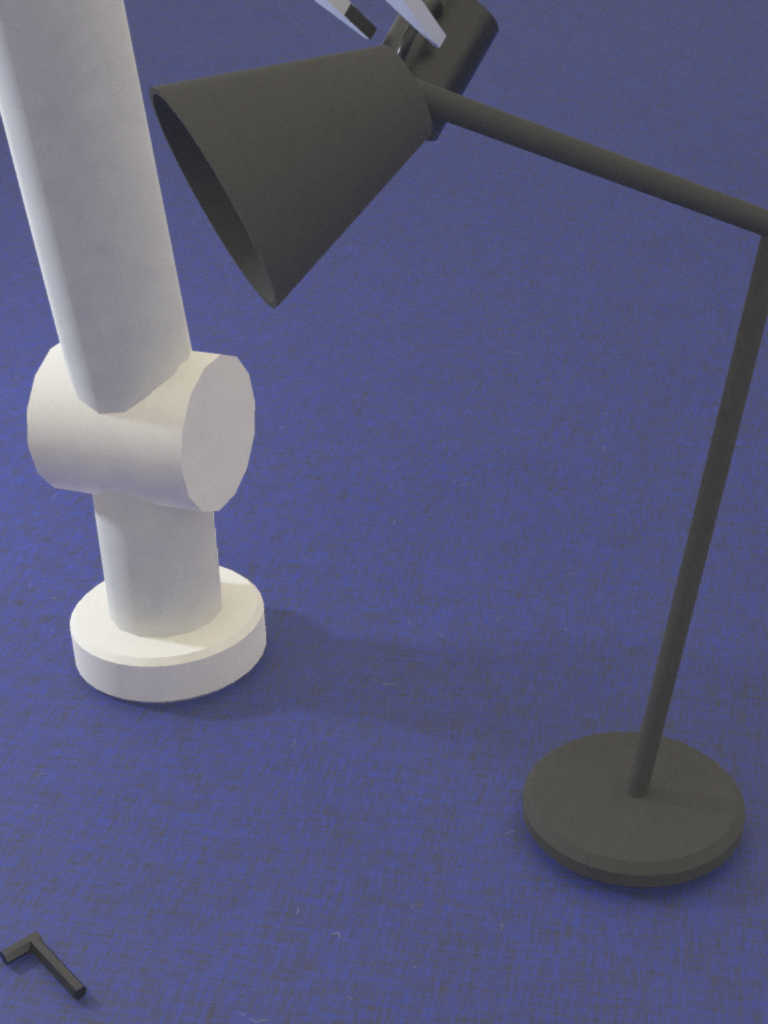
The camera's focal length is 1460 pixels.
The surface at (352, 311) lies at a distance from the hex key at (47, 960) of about 939 millimeters.
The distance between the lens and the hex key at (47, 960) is 737 millimeters.
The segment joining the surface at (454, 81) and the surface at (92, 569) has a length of 509 millimeters.
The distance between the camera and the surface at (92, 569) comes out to 1094 millimeters.
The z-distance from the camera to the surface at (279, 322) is 1535 millimeters.
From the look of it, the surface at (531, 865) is 796 millimeters from the camera.
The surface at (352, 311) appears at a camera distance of 1556 millimeters.
